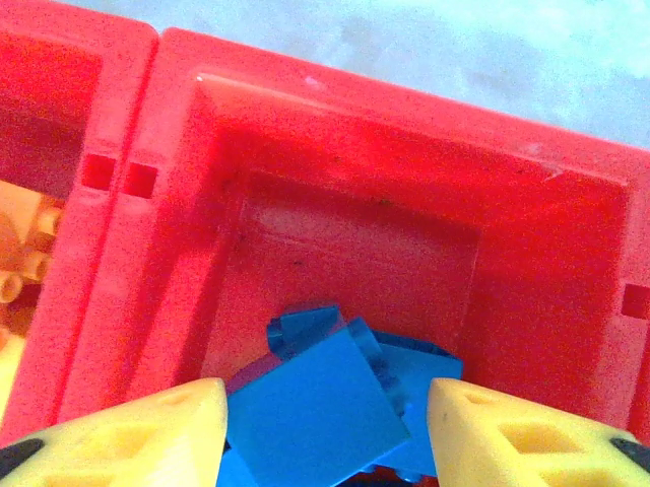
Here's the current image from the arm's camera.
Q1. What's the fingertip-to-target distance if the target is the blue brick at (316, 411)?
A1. 0.005 metres in a straight line.

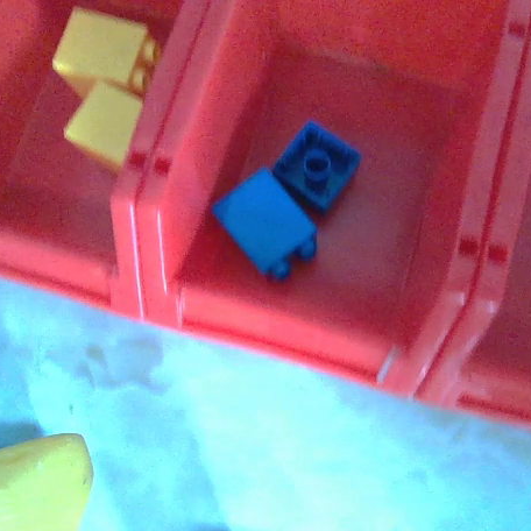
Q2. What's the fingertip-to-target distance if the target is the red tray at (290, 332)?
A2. 0.099 metres in a straight line.

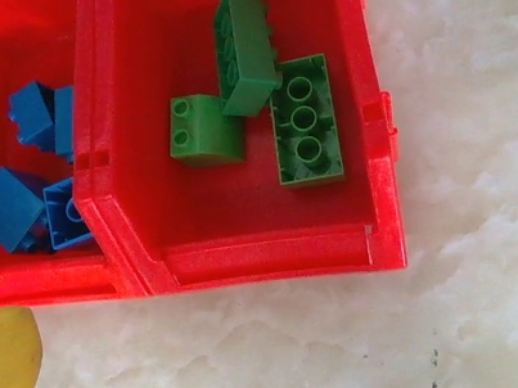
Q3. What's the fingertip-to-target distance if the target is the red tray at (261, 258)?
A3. 0.132 metres in a straight line.

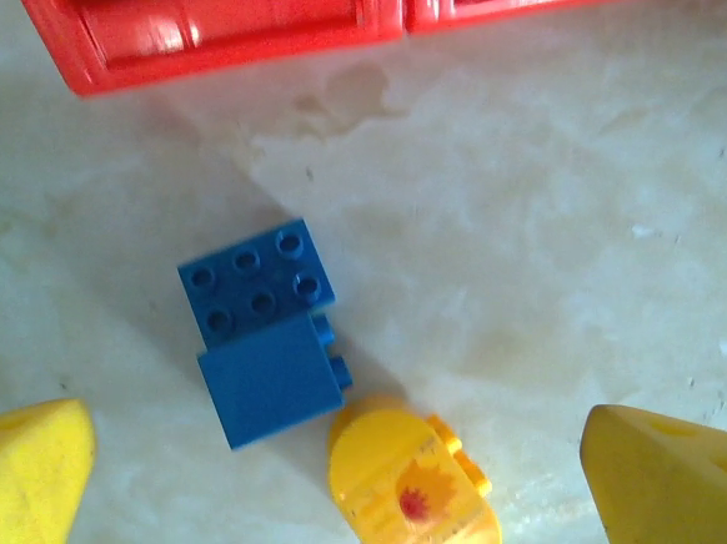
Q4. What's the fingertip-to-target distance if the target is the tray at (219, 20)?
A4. 0.138 metres in a straight line.

